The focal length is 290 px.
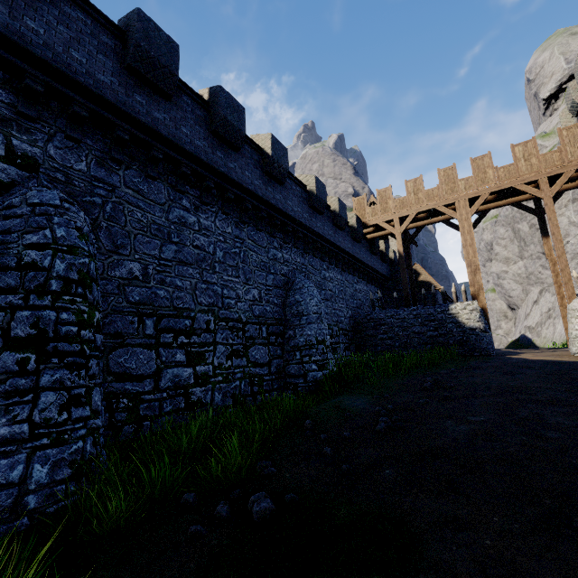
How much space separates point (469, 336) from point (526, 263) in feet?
130

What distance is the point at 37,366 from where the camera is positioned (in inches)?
188

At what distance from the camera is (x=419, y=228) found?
872 inches

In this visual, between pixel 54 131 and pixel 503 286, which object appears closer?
pixel 54 131

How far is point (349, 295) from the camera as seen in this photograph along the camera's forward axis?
20.5 meters

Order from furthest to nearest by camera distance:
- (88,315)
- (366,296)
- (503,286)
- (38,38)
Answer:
(503,286) > (366,296) > (38,38) > (88,315)

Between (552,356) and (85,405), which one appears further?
(552,356)

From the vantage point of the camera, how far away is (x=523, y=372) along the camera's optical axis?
33.9 ft

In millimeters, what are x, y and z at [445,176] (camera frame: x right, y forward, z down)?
(10327, 19047, -7410)

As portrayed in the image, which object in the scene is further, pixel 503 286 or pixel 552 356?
pixel 503 286

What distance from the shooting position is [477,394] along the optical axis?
27.9 feet

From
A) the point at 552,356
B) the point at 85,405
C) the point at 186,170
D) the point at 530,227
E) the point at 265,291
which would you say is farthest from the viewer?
the point at 530,227

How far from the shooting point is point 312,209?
53.6 feet

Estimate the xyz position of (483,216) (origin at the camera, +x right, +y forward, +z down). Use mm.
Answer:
(13385, 19875, -5000)

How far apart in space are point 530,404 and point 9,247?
38.6 ft

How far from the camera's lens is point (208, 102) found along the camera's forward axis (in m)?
10.6

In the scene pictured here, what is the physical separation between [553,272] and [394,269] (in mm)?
12672

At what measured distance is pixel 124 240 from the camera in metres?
7.76

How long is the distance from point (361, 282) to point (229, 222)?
564 inches

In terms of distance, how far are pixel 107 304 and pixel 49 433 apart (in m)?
3.28

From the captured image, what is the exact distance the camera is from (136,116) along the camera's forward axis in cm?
800

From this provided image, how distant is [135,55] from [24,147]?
13.1ft

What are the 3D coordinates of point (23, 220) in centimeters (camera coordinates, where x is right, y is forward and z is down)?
(-494, 537, -127)
